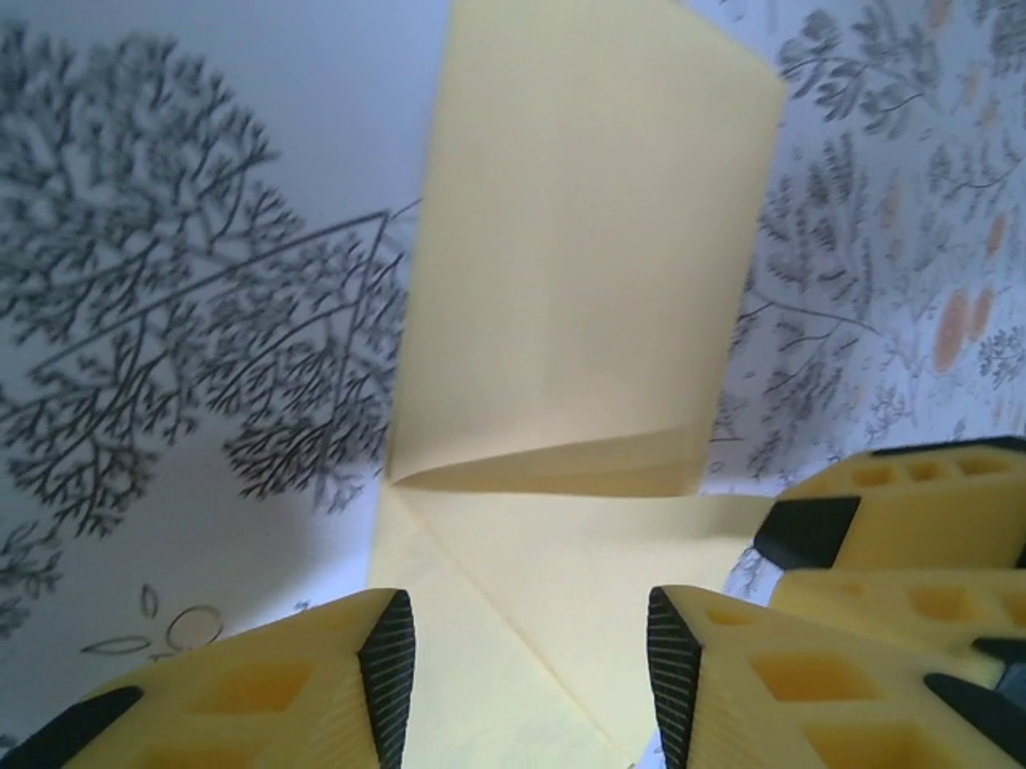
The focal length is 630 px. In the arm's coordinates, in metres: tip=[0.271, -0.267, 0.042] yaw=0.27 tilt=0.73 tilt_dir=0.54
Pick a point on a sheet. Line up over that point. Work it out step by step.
Sheet: pixel (577, 273)
Where the gripper would land: (425, 541)
Gap right in the image ≈ 0.038 m
Gap up in the image ≈ 0.046 m
Image right, in the arm's axes = (cos(yaw), sin(yaw)) = (cos(0.27), sin(0.27)) = (0.964, 0.267)
Image up, in the arm's axes = (-sin(yaw), cos(yaw)) = (-0.267, 0.964)
Move = gap right × image right + gap up × image up = 0.038 × (0.964, 0.267) + 0.046 × (-0.267, 0.964) = (0.024, 0.054) m
Target = tip + move = (0.271, -0.267) + (0.024, 0.054) = (0.295, -0.213) m
Distance to move = √(0.024² + 0.054²) = 0.059 m
Lined up before moving (within 0.02 m)? 0.059 ≥ 0.02, so no
